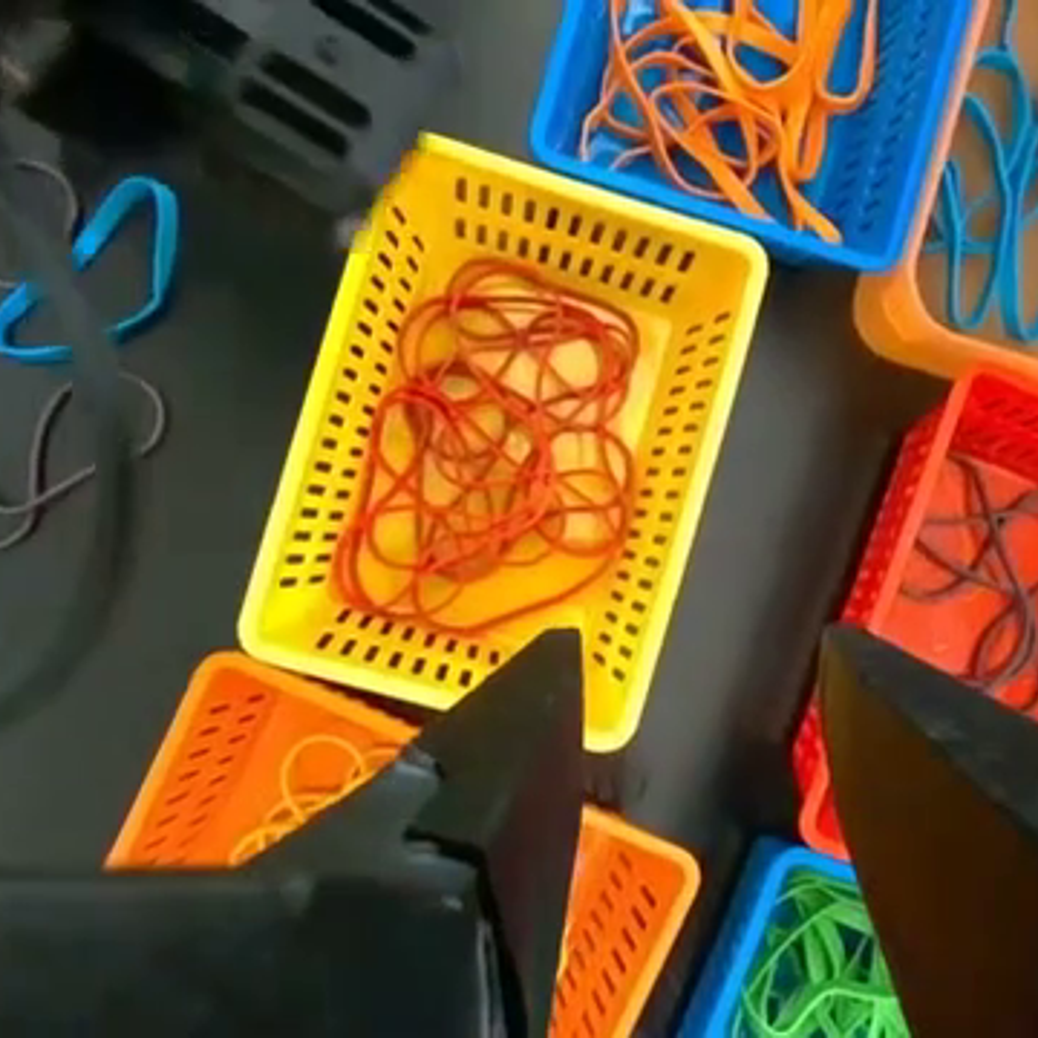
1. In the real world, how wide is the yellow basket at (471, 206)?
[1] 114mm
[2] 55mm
1
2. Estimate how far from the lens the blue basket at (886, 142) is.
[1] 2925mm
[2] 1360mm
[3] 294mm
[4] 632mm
3
